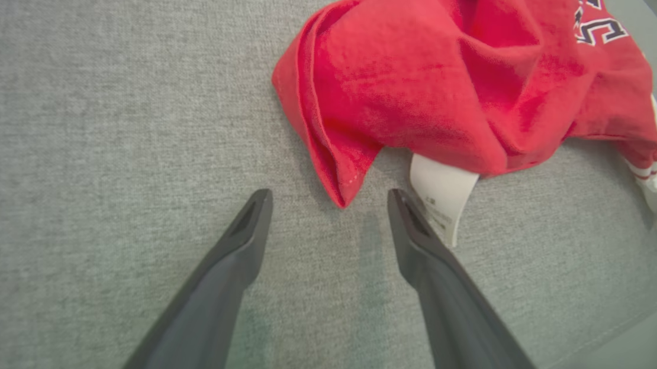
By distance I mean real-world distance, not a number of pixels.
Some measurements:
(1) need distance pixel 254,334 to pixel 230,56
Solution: 0.102 metres
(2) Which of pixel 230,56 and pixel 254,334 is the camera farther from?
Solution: pixel 230,56
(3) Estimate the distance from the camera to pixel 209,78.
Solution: 0.107 metres
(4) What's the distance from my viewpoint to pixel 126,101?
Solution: 0.095 metres
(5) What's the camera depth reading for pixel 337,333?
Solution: 0.100 metres
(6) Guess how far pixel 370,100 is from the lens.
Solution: 0.098 metres
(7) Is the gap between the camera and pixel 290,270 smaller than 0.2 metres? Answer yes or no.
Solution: yes
